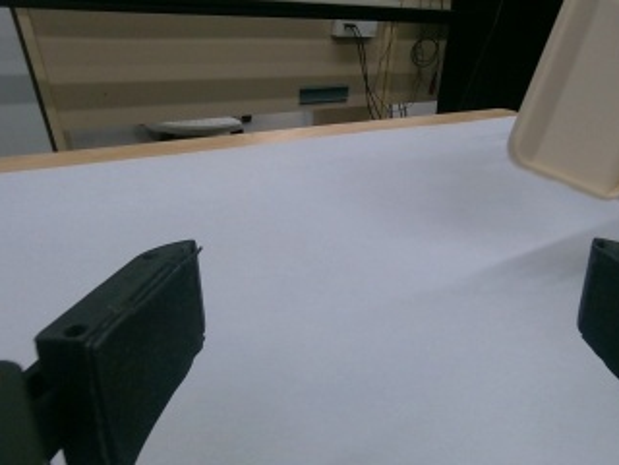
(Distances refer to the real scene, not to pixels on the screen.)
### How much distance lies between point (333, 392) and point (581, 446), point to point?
4.2 inches

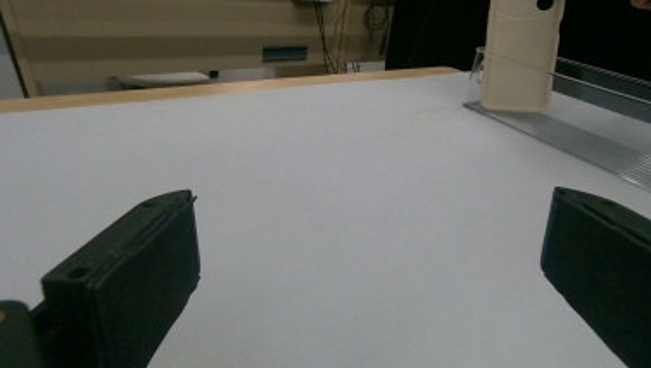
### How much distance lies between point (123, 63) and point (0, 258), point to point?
50.9 inches

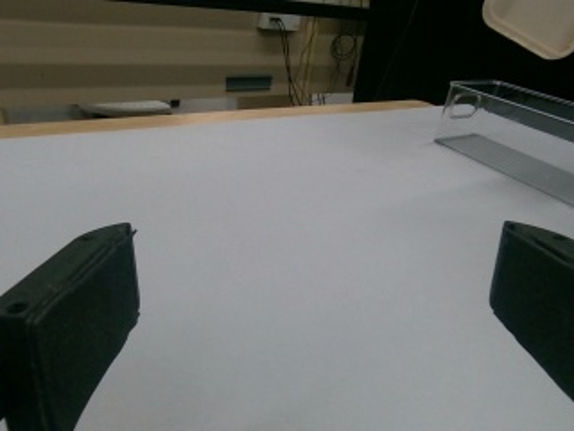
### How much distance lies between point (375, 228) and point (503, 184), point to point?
7.8 inches

